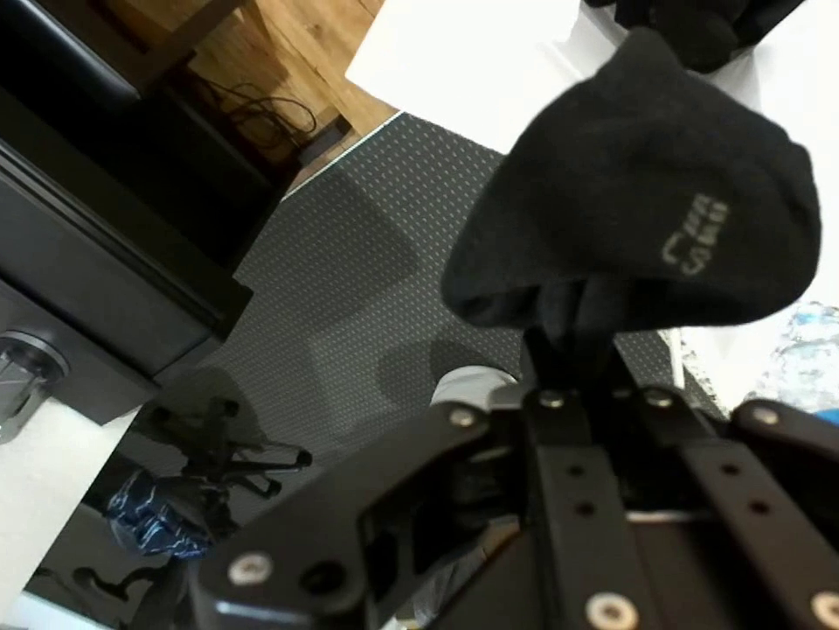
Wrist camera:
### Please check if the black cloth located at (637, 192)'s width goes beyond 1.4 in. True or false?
True

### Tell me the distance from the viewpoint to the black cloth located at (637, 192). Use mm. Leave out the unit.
125

